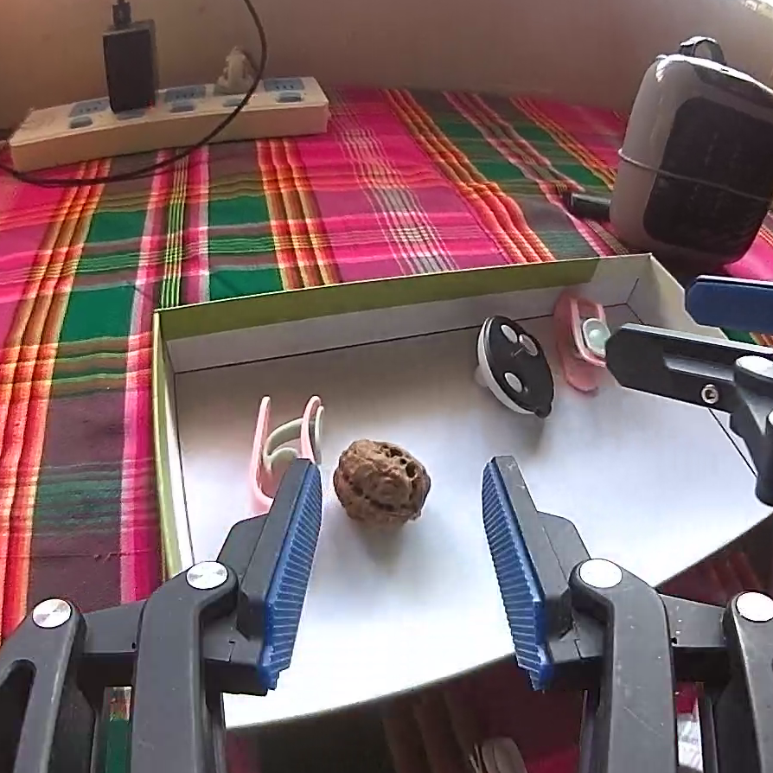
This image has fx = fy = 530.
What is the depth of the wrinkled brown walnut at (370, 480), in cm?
16.9
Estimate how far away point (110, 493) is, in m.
0.169
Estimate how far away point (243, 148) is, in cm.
36.7
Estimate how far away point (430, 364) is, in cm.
23.2
